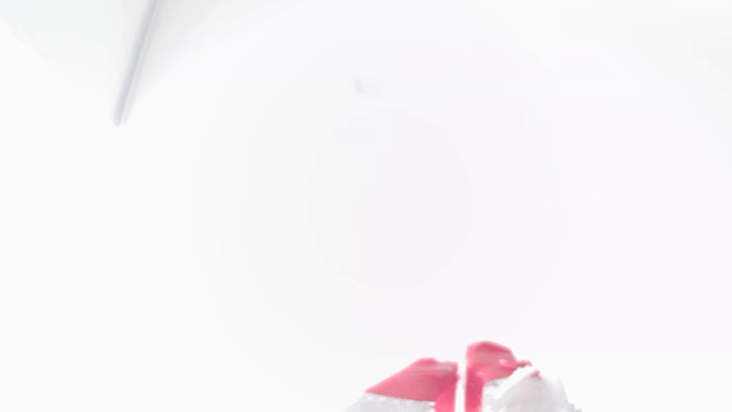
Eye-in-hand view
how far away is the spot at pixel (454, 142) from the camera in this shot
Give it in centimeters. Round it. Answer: 30 centimeters
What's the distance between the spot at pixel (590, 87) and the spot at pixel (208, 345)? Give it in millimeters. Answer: 201 millimeters
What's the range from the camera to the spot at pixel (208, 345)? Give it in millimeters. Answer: 291 millimeters
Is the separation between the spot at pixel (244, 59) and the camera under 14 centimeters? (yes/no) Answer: No
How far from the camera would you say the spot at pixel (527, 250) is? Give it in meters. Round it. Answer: 0.29 meters
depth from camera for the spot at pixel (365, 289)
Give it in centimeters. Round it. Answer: 29 centimeters
